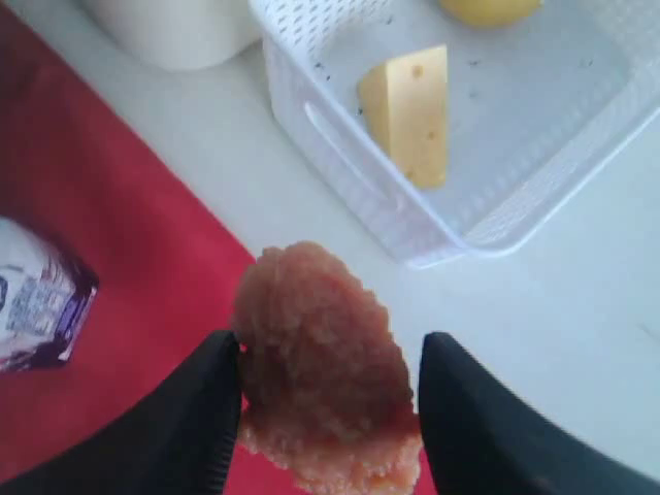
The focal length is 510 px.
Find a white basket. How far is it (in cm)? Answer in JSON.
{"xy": [553, 92], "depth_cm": 30.0}
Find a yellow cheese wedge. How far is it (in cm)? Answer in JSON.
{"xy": [402, 92], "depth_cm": 25.0}
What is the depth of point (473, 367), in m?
0.098
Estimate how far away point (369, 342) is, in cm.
11.0
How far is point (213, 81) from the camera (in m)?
0.282
